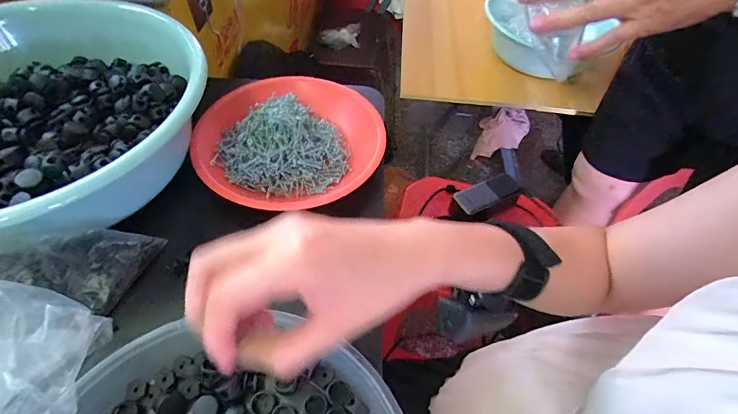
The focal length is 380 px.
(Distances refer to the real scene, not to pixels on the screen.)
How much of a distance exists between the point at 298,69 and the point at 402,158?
752mm

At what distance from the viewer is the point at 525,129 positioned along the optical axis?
3.539ft

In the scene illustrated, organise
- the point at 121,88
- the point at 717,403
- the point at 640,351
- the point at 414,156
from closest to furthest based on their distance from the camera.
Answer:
the point at 717,403 < the point at 640,351 < the point at 121,88 < the point at 414,156

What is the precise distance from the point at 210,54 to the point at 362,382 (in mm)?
536

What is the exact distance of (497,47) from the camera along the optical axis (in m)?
0.904

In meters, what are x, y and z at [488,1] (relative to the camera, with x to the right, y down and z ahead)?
(0.300, -0.514, 0.957)

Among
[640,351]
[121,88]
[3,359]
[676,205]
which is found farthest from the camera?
[121,88]

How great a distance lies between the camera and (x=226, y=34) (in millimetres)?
632

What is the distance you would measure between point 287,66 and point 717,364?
2.537ft

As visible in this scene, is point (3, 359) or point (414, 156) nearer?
point (3, 359)

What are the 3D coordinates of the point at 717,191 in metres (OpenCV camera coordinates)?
(0.236, -0.011, 0.259)

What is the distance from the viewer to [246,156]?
380 millimetres

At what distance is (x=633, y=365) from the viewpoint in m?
0.248

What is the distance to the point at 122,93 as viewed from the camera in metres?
0.359

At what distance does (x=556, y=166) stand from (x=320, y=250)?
1750 millimetres

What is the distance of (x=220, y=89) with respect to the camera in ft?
1.670

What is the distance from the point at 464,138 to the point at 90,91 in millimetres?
1405

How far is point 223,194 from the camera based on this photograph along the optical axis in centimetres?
35.1

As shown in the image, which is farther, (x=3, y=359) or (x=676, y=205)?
(x=676, y=205)

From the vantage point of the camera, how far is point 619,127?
72.1 centimetres

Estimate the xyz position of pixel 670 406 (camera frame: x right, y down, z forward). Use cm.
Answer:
(16.4, 10.9, 20.9)

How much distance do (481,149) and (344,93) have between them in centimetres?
74.7
